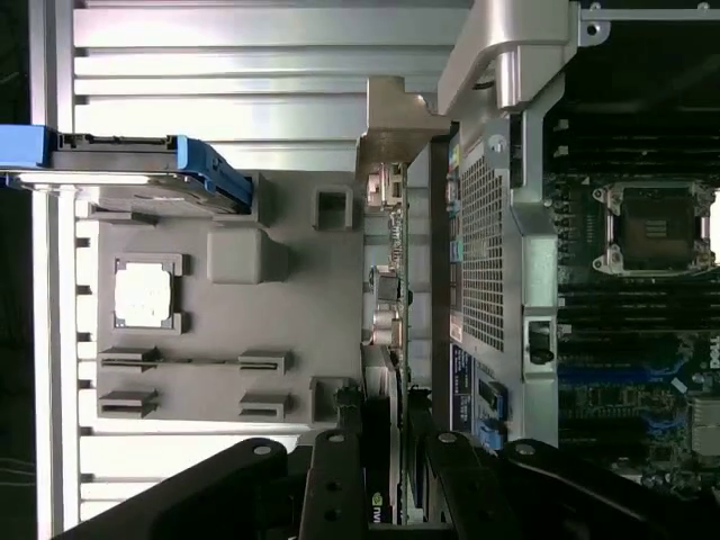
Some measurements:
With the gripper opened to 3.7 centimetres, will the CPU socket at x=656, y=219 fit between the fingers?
No.
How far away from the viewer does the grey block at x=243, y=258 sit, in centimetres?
Estimated at 22.6 centimetres.
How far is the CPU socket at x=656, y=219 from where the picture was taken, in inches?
The CPU socket at x=656, y=219 sits about 13.8 inches away.
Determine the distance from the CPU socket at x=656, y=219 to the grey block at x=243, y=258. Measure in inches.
Just about 12.8 inches.
